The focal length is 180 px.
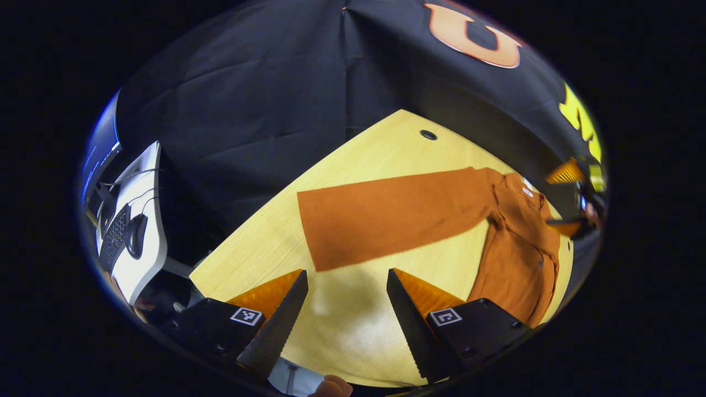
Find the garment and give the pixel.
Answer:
(513, 242)

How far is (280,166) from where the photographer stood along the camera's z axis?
0.693 meters

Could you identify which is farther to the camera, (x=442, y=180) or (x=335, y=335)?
(x=442, y=180)

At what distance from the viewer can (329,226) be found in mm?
225

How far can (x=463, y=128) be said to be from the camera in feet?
1.515

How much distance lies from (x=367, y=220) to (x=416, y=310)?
0.539 feet

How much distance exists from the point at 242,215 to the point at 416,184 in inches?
37.65

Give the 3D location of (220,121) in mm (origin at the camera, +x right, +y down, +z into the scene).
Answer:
(-430, -304, 398)

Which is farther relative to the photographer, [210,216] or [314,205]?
[210,216]

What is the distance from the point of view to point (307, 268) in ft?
0.625

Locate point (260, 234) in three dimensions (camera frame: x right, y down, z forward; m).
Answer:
(-0.120, 0.047, 0.207)

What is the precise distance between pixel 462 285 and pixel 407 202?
0.170 meters

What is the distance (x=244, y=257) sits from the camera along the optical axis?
0.604 feet

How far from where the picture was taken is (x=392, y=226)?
0.237 metres

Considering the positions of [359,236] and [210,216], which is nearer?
[359,236]

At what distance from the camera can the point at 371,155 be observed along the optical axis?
33.3 cm

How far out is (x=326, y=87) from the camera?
1.501 ft

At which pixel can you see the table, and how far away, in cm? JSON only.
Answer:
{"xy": [353, 331], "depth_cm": 14.9}

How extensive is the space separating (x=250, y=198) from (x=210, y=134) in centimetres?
46.0
